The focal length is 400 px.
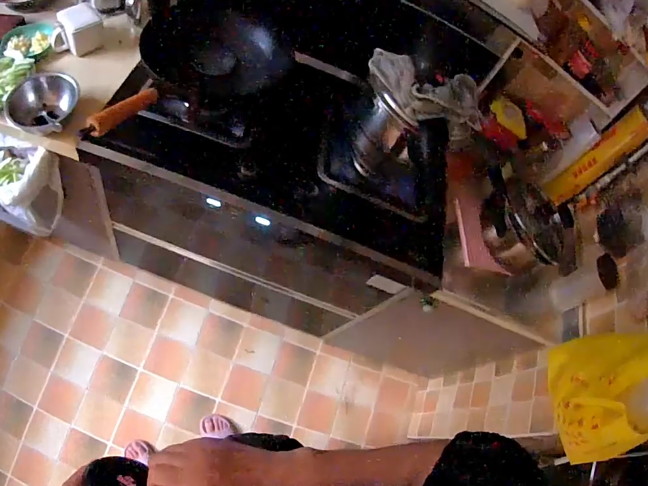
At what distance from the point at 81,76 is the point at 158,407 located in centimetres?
107.8

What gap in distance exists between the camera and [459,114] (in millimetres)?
684

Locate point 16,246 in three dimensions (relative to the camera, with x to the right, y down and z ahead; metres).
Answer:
(-1.028, 0.015, 1.068)

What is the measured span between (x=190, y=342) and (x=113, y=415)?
0.389 metres

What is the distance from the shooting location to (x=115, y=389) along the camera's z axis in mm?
1166

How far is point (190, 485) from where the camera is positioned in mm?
291

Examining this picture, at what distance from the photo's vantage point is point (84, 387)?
44.45 inches

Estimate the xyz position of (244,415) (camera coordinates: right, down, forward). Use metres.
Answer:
(-0.258, 0.617, 1.320)

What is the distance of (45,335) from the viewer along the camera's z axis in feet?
3.648

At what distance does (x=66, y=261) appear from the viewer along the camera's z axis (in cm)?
116.9

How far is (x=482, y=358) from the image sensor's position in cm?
140.4

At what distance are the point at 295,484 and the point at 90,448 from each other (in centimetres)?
116.8

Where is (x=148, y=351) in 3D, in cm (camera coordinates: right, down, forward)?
(-60.1, 38.8, 127.6)

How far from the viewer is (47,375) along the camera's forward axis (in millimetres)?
1081

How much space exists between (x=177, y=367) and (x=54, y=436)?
521 millimetres

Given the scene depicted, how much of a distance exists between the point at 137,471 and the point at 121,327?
1.057 m

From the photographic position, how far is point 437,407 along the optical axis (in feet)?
4.535

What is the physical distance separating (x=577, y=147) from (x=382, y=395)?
1.137 meters
